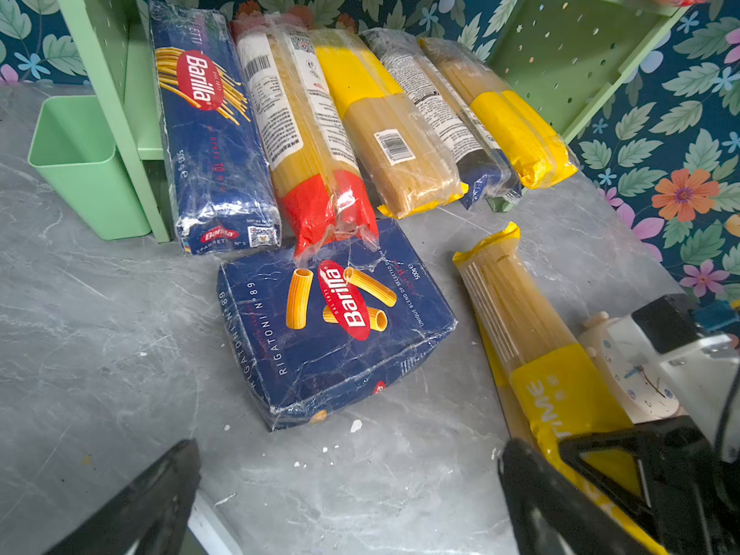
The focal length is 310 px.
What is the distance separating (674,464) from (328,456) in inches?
9.47

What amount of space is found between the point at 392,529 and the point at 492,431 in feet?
0.461

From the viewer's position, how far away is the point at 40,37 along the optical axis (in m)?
0.395

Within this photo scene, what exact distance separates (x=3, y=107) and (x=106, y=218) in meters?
0.272

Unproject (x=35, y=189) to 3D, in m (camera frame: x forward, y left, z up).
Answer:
(0.332, 0.381, 0.094)

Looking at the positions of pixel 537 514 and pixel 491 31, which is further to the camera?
pixel 491 31

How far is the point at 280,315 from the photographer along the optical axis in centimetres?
27.6

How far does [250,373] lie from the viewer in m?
0.239

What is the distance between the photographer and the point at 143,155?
0.808 feet

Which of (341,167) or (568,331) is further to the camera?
(568,331)

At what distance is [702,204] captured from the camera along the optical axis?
58.1 cm

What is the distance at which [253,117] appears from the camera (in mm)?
247

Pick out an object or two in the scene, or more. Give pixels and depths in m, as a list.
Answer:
- wide Barilla rigatoni box (335,322): 0.284 m

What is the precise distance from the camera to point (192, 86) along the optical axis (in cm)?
23.3

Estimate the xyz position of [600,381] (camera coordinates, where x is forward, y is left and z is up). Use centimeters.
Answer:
(27.4, -19.4, -8.2)

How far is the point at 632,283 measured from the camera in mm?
538

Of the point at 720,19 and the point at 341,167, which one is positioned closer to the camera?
the point at 341,167

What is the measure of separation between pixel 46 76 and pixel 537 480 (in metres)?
0.700
